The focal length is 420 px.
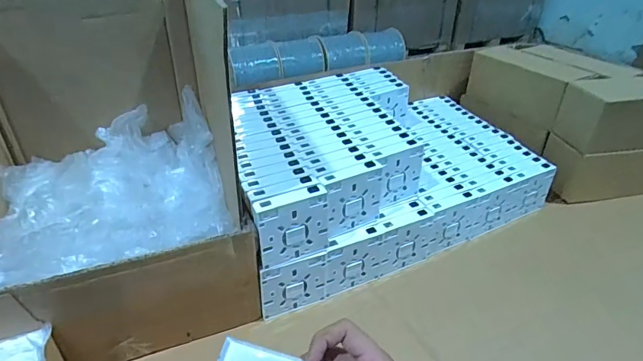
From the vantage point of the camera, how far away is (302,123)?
627mm

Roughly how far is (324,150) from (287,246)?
5.62 inches

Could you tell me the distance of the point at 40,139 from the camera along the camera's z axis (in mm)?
594

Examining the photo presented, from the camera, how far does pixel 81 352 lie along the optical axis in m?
0.46

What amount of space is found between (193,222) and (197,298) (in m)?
0.10

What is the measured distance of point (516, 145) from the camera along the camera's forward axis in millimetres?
752

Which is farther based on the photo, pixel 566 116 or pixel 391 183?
pixel 566 116

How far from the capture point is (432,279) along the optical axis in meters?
0.65

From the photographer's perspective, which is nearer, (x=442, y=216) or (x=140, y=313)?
(x=140, y=313)

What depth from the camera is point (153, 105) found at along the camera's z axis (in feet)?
2.09

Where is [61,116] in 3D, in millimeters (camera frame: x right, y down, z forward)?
(-362, -89, 589)

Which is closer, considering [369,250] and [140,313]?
[140,313]

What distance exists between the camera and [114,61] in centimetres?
59.7

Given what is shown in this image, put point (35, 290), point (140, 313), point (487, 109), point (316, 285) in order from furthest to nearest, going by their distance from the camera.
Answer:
point (487, 109) → point (316, 285) → point (140, 313) → point (35, 290)

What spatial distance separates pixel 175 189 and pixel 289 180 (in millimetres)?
188

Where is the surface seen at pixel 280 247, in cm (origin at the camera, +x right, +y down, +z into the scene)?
(-4.7, 7.8, 49.3)

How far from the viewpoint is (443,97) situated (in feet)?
3.06

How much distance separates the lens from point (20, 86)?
0.56 meters

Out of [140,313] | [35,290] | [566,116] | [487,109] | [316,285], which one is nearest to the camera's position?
[35,290]

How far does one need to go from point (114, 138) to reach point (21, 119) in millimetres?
117

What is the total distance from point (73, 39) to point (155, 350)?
0.41m

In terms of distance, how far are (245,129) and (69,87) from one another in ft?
0.80

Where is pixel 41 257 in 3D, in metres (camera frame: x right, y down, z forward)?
(-0.278, 0.076, 0.421)
